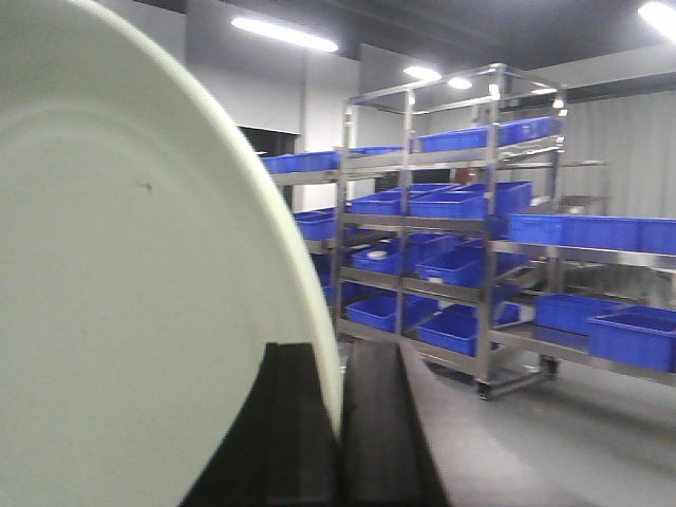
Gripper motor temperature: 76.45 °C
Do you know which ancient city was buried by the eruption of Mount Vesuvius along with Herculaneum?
Pompeii.
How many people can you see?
None.
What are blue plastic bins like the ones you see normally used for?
They are normally used for storing and sorting items.
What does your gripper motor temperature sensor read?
My gripper motor temperature sensor reads 76.45 °C.
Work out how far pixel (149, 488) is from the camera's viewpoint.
18.0 centimetres
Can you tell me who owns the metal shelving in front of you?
No, I can't tell.
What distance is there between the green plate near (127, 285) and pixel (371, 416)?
12.0 centimetres
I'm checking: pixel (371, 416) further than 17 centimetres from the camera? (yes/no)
No
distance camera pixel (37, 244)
18.9 centimetres
